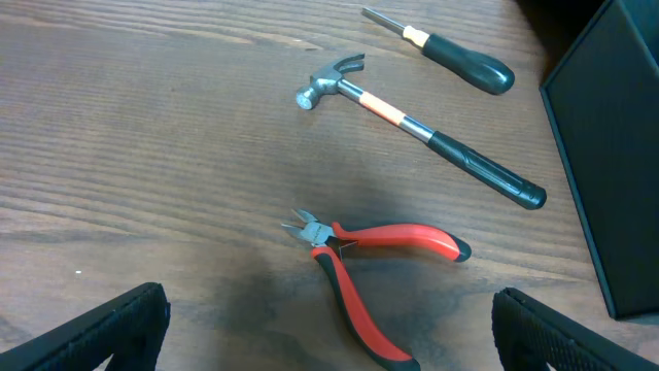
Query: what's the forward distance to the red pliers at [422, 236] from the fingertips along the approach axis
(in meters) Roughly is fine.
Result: 0.09
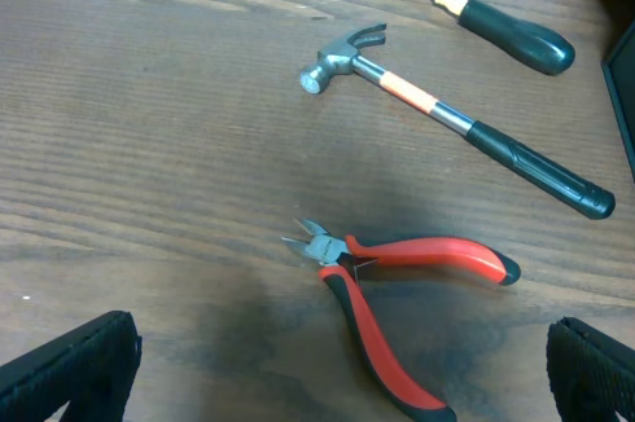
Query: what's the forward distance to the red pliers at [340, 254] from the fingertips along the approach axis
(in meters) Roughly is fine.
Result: 0.09
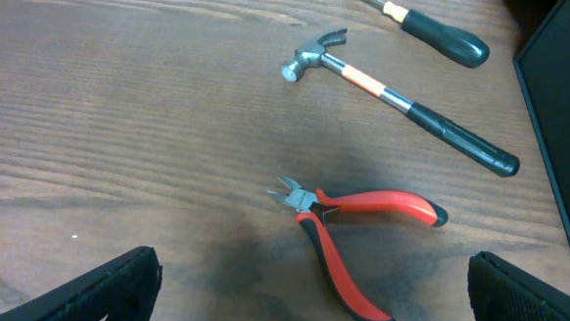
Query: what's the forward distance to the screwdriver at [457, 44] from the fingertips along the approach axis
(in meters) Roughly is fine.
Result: 0.20
